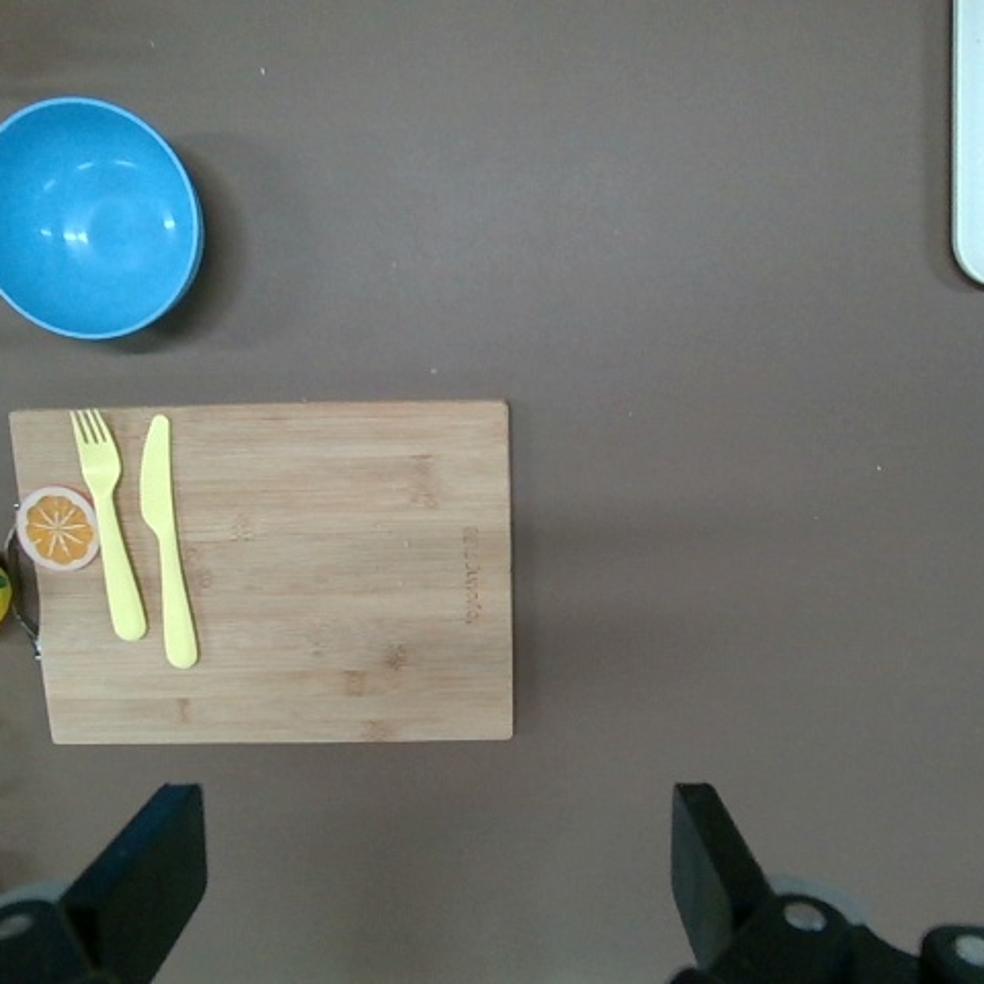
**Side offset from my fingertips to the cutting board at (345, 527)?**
Left by 8.7cm

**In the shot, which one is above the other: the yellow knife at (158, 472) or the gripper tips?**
The yellow knife at (158, 472)

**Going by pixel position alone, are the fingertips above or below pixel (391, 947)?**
Above

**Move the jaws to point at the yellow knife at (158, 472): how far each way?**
Left by 20.9cm; up by 4.9cm

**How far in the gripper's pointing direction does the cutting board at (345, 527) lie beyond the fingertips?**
37.0cm

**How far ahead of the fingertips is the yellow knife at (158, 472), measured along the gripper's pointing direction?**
36.4cm

